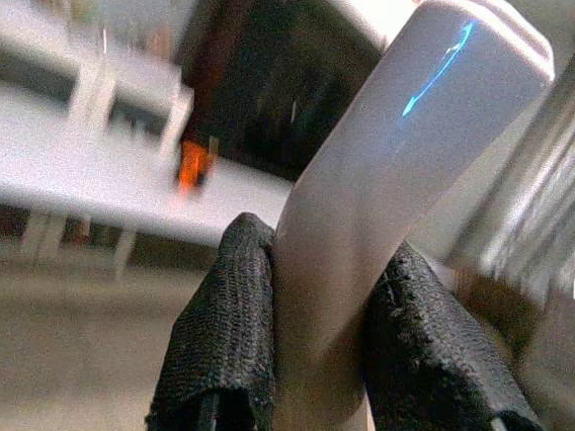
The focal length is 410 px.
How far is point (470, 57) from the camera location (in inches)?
2.53

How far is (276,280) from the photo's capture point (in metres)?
0.076

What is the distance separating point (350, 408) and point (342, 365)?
12 mm

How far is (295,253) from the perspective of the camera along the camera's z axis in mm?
74

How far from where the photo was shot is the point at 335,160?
7.1 cm

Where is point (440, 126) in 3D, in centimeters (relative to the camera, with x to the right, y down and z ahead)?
(2.5, -1.4, 6.7)

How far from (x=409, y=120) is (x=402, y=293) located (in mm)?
28

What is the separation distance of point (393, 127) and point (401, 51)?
0.045ft

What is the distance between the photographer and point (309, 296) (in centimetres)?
7.2

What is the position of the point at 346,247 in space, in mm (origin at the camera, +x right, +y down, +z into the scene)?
(10, 5, 70)

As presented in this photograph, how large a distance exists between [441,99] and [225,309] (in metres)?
0.047

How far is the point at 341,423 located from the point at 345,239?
3.9cm

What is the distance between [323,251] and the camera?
0.232 feet

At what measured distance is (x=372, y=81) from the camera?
0.072 m

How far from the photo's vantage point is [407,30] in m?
0.072

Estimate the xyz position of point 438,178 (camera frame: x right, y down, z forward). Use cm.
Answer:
(2.6, -0.6, 7.0)

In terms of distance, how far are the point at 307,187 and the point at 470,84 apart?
0.032 metres

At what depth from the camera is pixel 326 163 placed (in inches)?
2.88
